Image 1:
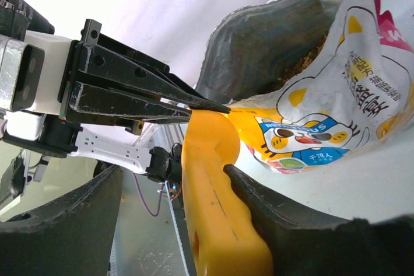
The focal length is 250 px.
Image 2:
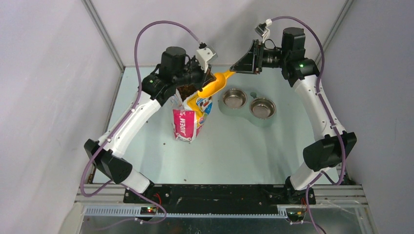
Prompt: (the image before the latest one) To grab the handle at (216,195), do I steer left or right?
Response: right

